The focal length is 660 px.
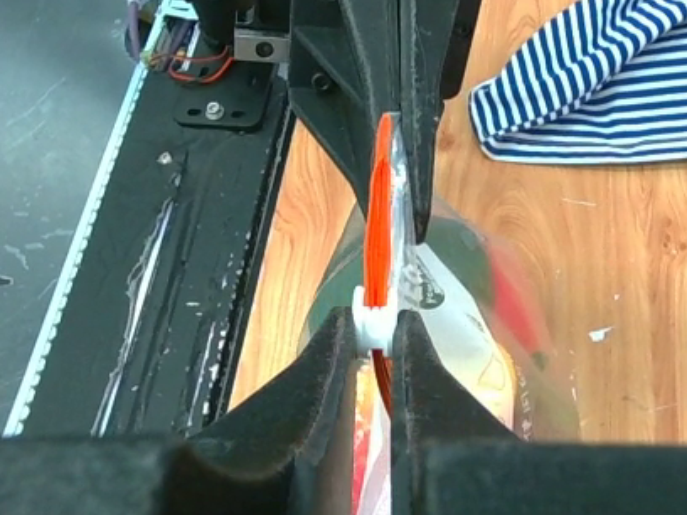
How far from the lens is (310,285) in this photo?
44.5 centimetres

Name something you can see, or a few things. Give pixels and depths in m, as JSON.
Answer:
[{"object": "strip", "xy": [379, 204], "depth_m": 0.143}, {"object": "white zip slider", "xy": [374, 320], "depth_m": 0.135}]

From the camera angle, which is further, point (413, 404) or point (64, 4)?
point (64, 4)

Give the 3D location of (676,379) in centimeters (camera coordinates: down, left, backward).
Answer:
(7.4, -20.1, -38.0)

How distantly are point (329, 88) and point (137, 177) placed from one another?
1.065 feet

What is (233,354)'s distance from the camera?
1.436 feet

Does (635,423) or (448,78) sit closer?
(448,78)

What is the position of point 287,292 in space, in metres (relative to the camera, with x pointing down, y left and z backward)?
(0.023, 0.037, -0.446)

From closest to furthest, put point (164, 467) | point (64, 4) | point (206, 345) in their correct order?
point (164, 467), point (206, 345), point (64, 4)

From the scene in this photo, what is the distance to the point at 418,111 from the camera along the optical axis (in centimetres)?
16.3

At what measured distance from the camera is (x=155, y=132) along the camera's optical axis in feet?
1.686

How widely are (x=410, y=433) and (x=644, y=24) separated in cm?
43.6

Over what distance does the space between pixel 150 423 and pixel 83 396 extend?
5.0 centimetres

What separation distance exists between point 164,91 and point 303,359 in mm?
463

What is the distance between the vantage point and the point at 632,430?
373 millimetres

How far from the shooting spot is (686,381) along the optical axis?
37.8 cm

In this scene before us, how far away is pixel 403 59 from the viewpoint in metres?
0.165

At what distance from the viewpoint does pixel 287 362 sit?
42.7 cm
